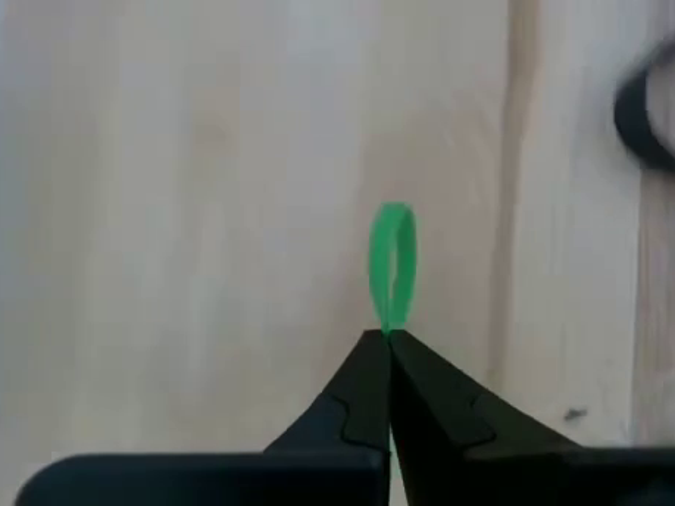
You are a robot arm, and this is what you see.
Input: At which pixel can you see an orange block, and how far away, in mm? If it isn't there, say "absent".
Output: absent
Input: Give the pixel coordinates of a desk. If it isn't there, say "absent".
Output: [158, 214]
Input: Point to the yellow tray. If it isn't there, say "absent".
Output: absent
